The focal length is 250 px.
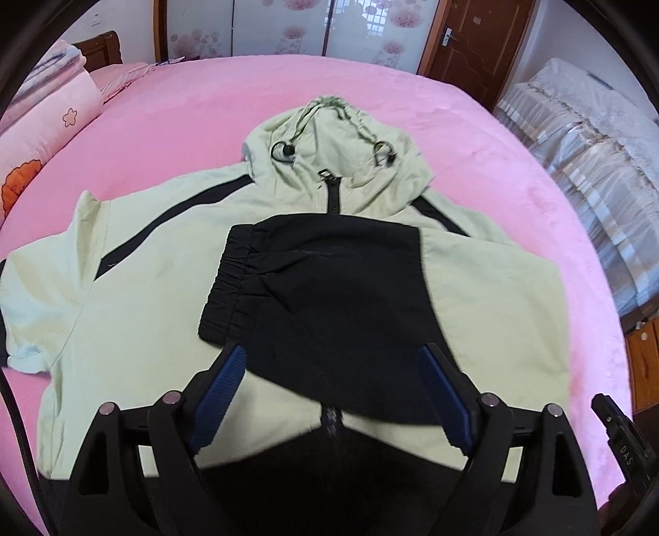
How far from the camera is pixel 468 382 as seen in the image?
0.256 ft

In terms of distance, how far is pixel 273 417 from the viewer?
0.495 feet

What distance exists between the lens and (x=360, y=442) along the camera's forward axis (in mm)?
148

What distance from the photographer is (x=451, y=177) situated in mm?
347

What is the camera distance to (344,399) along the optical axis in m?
0.16

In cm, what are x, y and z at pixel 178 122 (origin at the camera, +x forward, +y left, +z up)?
(37.7, 30.5, 31.6)

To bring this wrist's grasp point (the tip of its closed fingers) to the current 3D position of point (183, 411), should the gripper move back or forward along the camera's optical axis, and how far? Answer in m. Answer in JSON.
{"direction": "back", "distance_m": 0.066}

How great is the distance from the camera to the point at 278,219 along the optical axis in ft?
0.75

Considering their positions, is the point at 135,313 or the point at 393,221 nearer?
the point at 135,313

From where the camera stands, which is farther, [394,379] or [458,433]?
[394,379]

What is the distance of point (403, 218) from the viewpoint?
0.868 feet

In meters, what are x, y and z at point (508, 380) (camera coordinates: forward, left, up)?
(0.179, -0.170, -0.096)

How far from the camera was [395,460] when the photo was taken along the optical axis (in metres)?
0.14

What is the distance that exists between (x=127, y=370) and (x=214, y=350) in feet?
0.27

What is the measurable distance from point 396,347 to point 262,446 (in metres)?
0.12

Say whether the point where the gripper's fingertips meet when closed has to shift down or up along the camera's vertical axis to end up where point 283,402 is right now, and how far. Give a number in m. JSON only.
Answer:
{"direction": "down", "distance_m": 0.051}

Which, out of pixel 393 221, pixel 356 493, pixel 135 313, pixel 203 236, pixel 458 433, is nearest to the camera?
pixel 458 433

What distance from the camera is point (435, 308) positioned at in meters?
0.21

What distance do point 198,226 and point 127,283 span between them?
0.296 ft

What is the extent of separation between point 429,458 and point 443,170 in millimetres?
391

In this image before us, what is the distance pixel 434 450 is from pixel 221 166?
391 mm

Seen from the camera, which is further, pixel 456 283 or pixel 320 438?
pixel 456 283

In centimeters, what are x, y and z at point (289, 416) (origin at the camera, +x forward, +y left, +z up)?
(15.3, 2.6, -9.5)

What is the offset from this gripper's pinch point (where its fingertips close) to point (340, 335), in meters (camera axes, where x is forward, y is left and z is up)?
(0.052, -0.009, -0.007)

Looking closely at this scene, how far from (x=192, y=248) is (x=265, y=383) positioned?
5.39 inches

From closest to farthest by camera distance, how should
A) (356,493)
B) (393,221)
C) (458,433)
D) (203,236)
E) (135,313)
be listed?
(458,433) → (356,493) → (135,313) → (203,236) → (393,221)

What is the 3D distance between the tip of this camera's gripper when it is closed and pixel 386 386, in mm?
71
